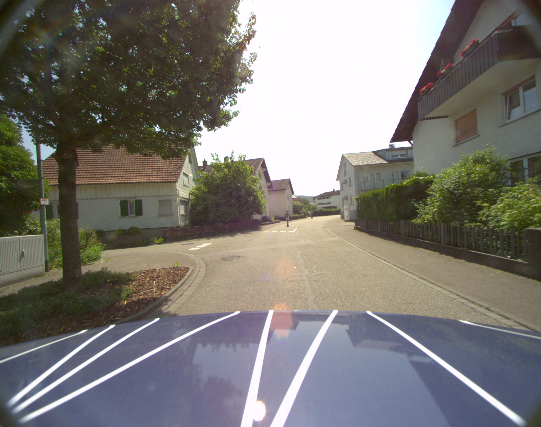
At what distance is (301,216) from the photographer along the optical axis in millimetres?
45730

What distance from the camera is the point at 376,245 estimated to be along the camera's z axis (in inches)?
343

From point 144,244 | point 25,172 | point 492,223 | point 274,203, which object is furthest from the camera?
point 274,203

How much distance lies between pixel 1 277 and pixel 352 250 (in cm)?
1056

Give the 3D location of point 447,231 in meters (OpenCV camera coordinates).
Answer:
(5.55, 0.49, 5.99)

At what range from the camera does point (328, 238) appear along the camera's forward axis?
39.6 ft

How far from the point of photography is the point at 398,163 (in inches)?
937

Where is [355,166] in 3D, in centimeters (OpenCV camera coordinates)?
(1075, -628, 2439)

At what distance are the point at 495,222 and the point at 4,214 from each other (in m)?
14.0

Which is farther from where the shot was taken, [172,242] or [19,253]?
[172,242]

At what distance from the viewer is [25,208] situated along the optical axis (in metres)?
6.63

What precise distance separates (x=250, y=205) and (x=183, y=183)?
6696mm

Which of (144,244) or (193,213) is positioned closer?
(144,244)

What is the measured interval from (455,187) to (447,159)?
6315mm

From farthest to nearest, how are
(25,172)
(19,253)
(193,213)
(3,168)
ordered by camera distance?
(193,213), (25,172), (3,168), (19,253)

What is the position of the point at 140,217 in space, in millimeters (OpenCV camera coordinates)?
(-10751, 163, 15646)

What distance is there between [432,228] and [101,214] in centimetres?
2110

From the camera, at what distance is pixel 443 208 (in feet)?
19.4

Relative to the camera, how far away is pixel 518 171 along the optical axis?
7.60 meters

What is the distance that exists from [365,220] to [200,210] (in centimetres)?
1343

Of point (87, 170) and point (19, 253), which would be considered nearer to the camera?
point (19, 253)

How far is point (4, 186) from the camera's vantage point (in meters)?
5.83

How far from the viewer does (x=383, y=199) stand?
30.7 feet
